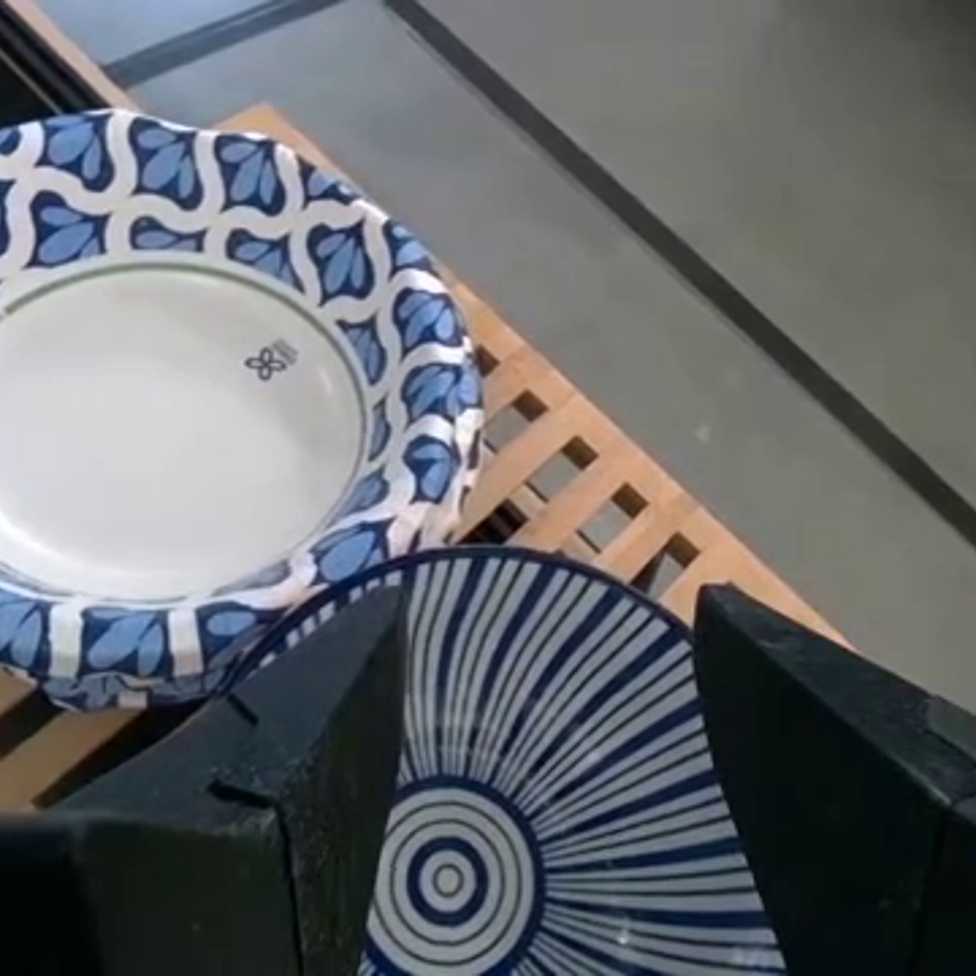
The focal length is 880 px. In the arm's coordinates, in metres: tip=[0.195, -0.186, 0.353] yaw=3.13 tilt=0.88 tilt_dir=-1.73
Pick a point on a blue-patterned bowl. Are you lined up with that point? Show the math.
Blue-patterned bowl: at (74, 212)
Spot straight below the gripper: (462, 777)
Offset right in the picture ≈ -0.128 m
Offset up in the picture ≈ 0.181 m
Picture right, in the arm's axes = (cos(yaw), sin(yaw)) = (cos(3.13), sin(3.13)) = (-1.000, 0.012)
Picture up, in the arm's axes = (-sin(yaw), cos(yaw)) = (-0.012, -1.000)
Move = offset right * picture right + offset up * picture up = -0.128 * (-1.000, 0.012) + 0.181 * (-0.012, -1.000) = (0.126, -0.183) m
New position = tip + move = (0.195, -0.186) + (0.126, -0.183) = (0.321, -0.369) m
Length of the move = sqrt(0.126^2 + (-0.183)^2) = 0.222 m
Lined up (within 0.02 m)? 0.222 >= 0.02, so no
